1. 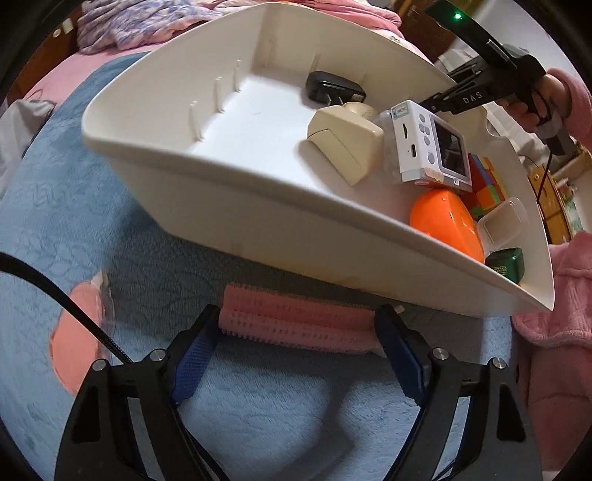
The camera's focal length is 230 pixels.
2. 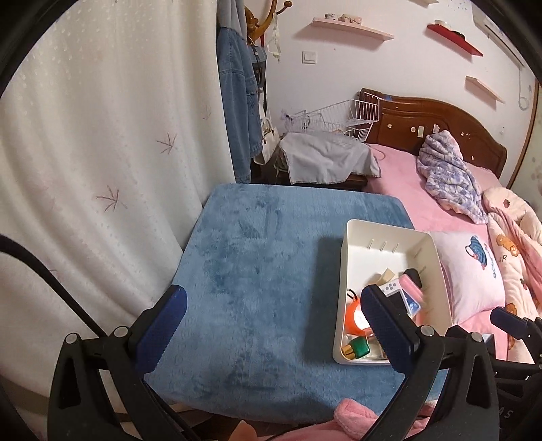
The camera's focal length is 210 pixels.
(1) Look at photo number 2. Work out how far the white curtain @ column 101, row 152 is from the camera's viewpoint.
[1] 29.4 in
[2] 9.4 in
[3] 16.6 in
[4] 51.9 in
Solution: 2
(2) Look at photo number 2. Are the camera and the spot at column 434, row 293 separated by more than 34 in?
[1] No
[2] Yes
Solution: 1
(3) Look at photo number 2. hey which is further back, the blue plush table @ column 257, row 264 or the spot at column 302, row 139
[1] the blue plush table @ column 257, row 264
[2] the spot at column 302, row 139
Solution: 2
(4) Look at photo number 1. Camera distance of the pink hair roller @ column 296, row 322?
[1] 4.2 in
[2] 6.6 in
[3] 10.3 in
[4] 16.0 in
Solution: 1
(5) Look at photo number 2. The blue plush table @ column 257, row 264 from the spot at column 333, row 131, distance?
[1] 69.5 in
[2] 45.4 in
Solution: 2
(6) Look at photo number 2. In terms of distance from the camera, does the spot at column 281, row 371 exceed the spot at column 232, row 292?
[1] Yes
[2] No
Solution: 2
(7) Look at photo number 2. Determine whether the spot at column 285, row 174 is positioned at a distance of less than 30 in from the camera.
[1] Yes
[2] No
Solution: 2
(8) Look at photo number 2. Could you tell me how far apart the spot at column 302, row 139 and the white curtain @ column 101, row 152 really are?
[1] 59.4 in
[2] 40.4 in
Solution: 2
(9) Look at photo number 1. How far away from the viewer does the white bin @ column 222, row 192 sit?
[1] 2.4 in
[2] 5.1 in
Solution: 1
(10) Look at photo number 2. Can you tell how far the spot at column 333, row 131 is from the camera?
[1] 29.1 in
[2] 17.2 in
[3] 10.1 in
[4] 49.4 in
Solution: 4
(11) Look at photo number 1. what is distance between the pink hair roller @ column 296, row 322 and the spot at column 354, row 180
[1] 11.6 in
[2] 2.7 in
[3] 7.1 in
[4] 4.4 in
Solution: 4
